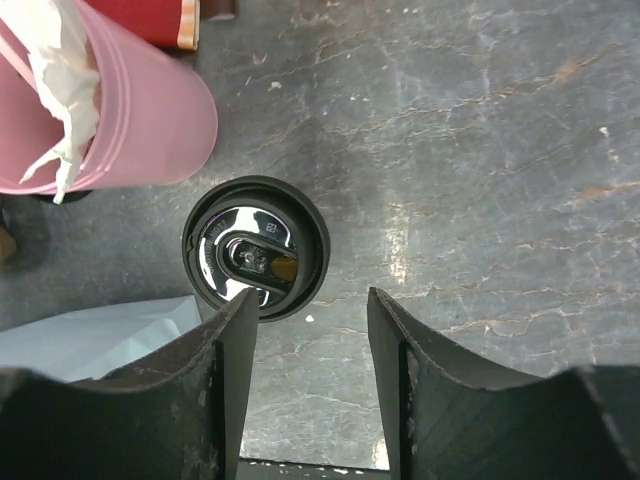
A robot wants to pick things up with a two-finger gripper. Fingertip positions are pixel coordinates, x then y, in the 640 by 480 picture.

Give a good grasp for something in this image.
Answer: [[233, 303], [293, 175]]

